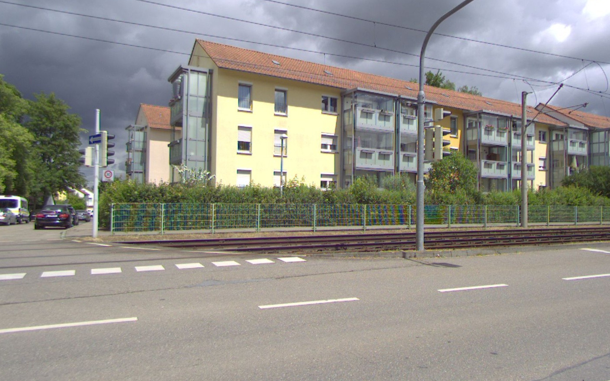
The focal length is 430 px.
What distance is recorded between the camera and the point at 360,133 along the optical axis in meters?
31.2

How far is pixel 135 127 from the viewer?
56.3 meters

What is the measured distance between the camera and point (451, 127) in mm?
36457

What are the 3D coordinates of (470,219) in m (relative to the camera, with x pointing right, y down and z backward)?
(9.58, 1.63, -25.04)

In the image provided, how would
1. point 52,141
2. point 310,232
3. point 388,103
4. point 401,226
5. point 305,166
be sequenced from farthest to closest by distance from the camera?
point 52,141 → point 388,103 → point 305,166 → point 401,226 → point 310,232

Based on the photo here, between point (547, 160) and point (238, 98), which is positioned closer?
point (238, 98)

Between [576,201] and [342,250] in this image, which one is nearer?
[342,250]

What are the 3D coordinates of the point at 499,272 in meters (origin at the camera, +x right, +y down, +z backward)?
(3.78, 1.54, -8.40)

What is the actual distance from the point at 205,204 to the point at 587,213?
27.0m

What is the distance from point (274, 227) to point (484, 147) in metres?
27.4

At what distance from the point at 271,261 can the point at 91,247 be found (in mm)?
5022

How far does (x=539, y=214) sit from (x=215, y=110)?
2152 cm

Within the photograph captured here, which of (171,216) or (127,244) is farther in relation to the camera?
(171,216)

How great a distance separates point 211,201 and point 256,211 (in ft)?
8.19

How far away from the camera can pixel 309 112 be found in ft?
95.4

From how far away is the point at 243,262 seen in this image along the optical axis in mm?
8518

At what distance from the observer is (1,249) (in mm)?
10036

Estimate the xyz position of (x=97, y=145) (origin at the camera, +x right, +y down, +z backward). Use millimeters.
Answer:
(-6611, -1383, -13368)

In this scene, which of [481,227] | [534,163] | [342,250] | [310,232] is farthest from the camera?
[534,163]

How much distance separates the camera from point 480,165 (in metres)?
35.4

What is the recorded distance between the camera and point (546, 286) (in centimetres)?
728

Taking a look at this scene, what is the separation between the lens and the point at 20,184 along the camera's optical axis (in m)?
52.3

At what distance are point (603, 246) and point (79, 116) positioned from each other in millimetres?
70267
